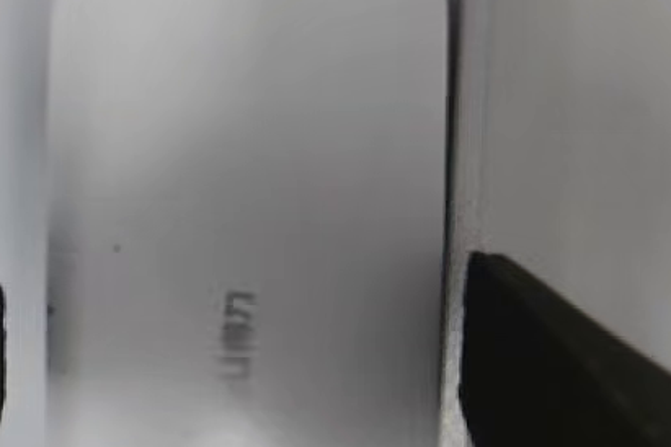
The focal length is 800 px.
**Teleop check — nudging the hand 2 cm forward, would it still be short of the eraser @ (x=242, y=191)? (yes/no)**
no

